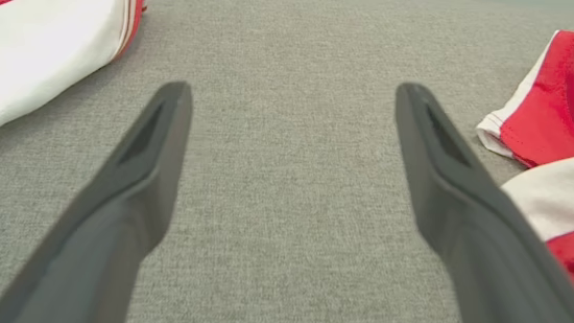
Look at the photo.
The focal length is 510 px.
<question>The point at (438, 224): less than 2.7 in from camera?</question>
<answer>No</answer>
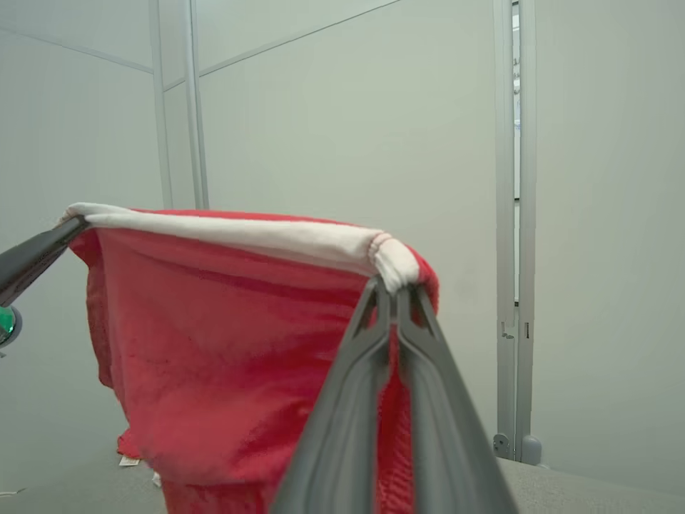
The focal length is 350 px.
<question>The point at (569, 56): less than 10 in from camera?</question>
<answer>No</answer>
